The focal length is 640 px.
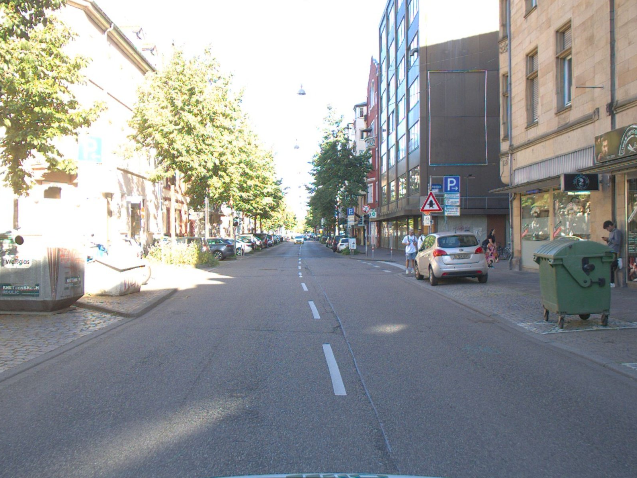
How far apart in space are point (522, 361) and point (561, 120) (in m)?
14.7

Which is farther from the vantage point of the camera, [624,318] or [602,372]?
[624,318]

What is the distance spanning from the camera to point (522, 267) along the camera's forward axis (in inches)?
977

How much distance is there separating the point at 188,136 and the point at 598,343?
2626 centimetres

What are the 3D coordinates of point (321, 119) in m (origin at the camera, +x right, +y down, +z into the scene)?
(0.28, -10.21, 57.56)

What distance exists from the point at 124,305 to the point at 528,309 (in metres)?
8.57

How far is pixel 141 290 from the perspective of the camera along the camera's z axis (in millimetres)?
16579

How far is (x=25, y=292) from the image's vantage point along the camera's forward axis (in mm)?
12057

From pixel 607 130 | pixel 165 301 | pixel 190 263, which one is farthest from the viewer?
pixel 190 263

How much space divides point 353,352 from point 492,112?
40.4 metres

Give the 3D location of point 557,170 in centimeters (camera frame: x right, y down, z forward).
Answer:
(773, -212, 2099)

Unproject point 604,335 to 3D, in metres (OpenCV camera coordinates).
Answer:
(4.42, 1.43, 10.04)

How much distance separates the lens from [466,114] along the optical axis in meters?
45.8

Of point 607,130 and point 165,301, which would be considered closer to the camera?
point 165,301

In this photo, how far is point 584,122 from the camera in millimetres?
19123

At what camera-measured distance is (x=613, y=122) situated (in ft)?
56.9

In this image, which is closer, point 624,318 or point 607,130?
point 624,318

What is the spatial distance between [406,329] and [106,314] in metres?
5.84

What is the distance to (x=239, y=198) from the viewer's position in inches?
2410

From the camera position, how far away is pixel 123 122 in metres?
40.4

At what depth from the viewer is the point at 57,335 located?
9.62m

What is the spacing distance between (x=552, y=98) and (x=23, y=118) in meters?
16.5

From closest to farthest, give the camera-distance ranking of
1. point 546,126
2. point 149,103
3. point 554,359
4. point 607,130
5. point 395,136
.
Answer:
point 554,359 < point 607,130 < point 546,126 < point 149,103 < point 395,136
